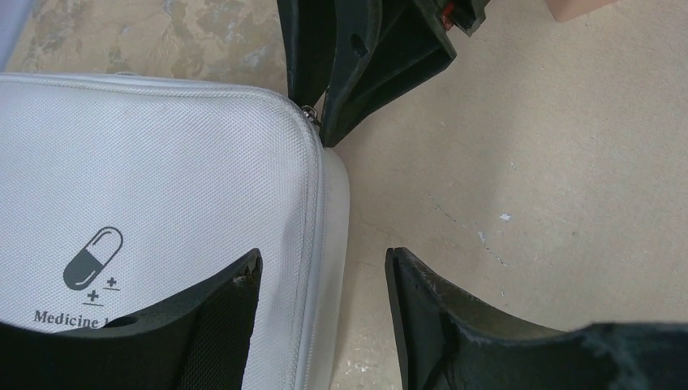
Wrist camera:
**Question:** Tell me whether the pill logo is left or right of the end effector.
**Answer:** Going by the photo, left.

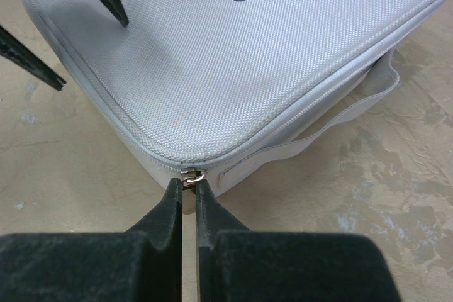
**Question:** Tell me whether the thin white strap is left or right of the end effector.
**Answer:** Going by the photo, right.

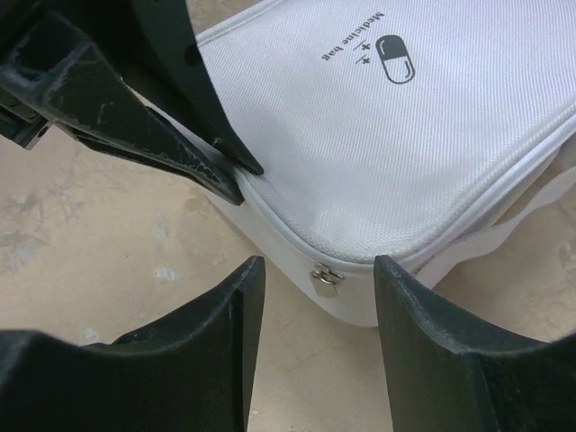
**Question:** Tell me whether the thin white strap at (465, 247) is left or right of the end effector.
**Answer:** Going by the photo, right.

